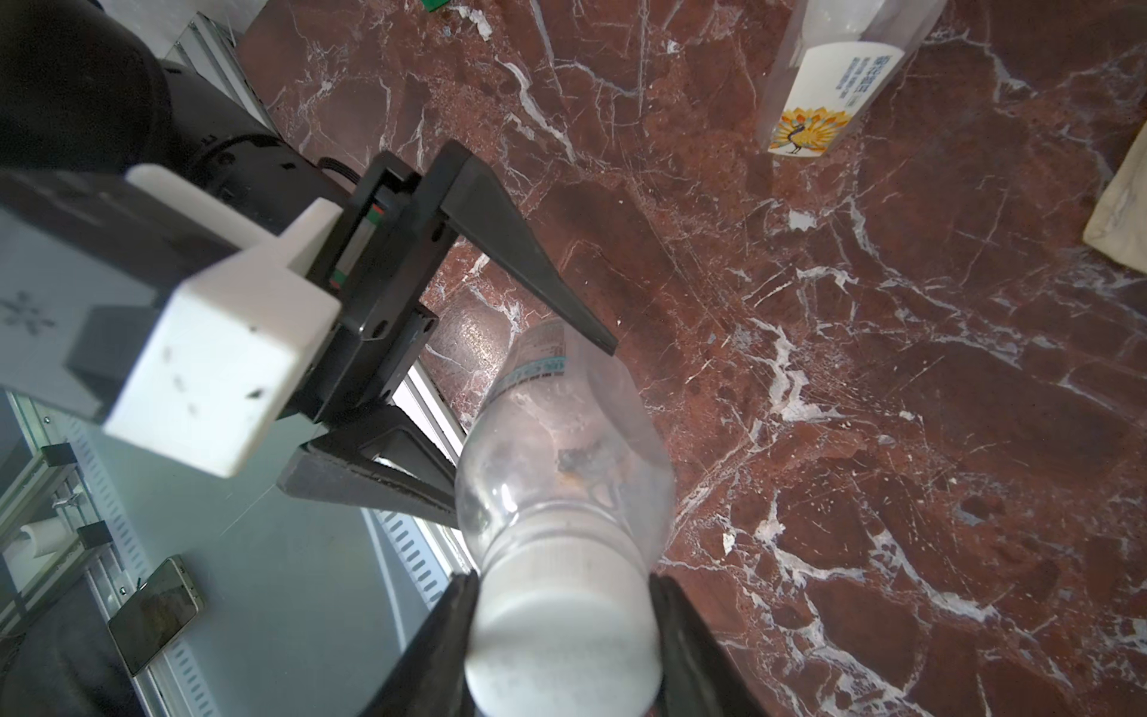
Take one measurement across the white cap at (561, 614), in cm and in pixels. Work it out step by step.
Actual size ≈ 3.4 cm
Opposite edges: (475, 614), (653, 614)
Size in pixels = 653 − 475 = 178 px
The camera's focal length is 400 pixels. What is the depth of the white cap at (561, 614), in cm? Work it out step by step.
Depth = focal length × actual size / size in pixels = 400 × 3.4 / 178 = 7.6 cm
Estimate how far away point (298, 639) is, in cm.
46.4
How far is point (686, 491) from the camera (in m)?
0.344
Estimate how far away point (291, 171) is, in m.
0.156
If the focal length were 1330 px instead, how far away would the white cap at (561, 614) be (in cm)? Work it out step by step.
Depth = focal length × actual size / size in pixels = 1330 × 3.4 / 178 = 25.4 cm
